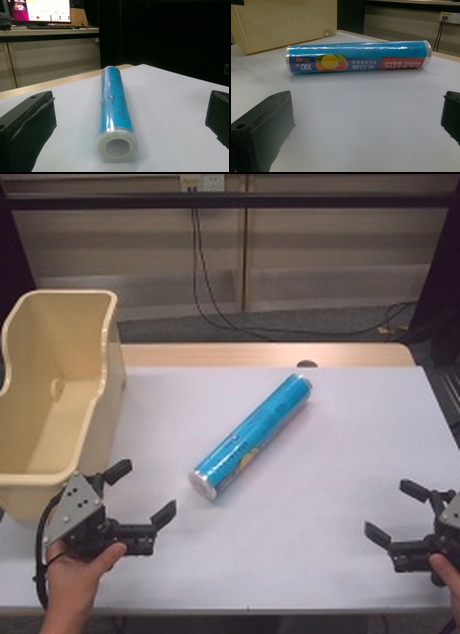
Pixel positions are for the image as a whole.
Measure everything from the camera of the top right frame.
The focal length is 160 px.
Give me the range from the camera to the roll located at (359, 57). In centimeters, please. 32 centimeters or so.
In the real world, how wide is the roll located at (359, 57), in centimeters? It's about 6 centimeters across.
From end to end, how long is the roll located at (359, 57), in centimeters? Probably 30 centimeters.
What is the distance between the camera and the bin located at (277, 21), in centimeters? 43 centimeters.
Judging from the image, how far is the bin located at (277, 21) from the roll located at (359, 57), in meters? It comes to 0.28 meters.
